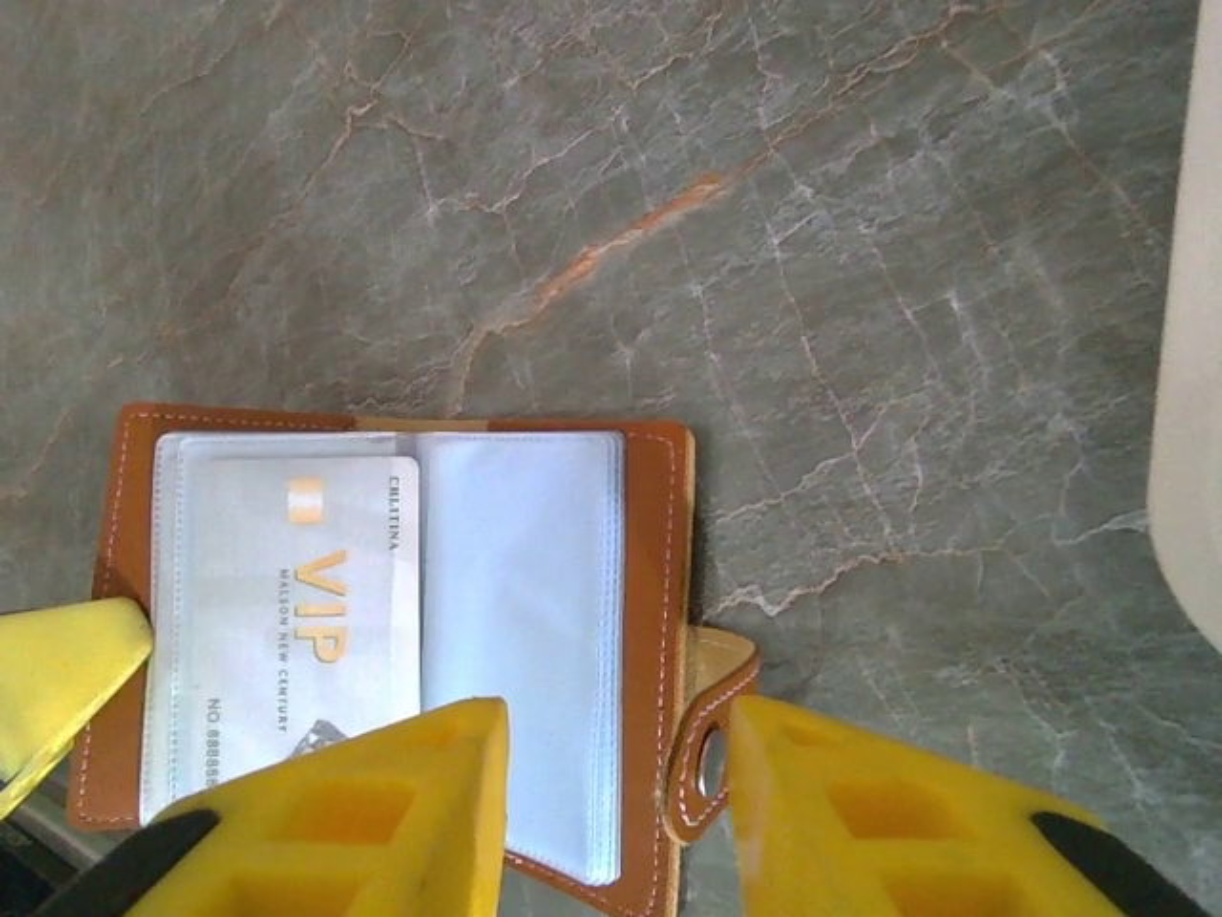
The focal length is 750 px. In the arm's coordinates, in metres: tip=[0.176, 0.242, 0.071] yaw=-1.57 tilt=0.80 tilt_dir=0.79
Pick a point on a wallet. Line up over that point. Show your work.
Wallet: at (684, 669)
Going straight down, the gripper lands at: (801, 658)
Offset right in the picture ≈ -0.022 m
Offset up in the picture ≈ -0.004 m
Picture right, in the arm's axes = (cos(yaw), sin(yaw)) = (cos(-1.57), sin(-1.57)) = (0.001, -1.000)
Picture up, in the arm's axes = (-sin(yaw), cos(yaw)) = (1.000, 0.001)
Move = offset right · picture right + offset up · picture up = -0.022 · (0.001, -1.000) + (-0.004) · (1.000, 0.001) = (-0.004, 0.022) m
Goal = tip + move = (0.176, 0.242) + (-0.004, 0.022) = (0.172, 0.264) m
Length of the move = √((-0.004)² + 0.022²) = 0.022 m
Already lined up (within 0.02 m)? 0.022 ≥ 0.02, so no
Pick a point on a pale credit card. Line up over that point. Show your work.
Pale credit card: at (294, 554)
Going straight down, the gripper lands at: (801, 658)
Offset right in the picture ≈ -0.115 m
Offset up in the picture ≈ 0.016 m
Picture right, in the arm's axes = (cos(yaw), sin(yaw)) = (cos(-1.57), sin(-1.57)) = (0.001, -1.000)
Picture up, in the arm's axes = (-sin(yaw), cos(yaw)) = (1.000, 0.001)
Move = offset right · picture right + offset up · picture up = -0.115 · (0.001, -1.000) + 0.016 · (1.000, 0.001) = (0.016, 0.115) m
Goal = tip + move = (0.176, 0.242) + (0.016, 0.115) = (0.192, 0.357) m
Length of the move = √(0.016² + 0.115²) = 0.116 m
Already lined up (within 0.02 m)? 0.116 ≥ 0.02, so no
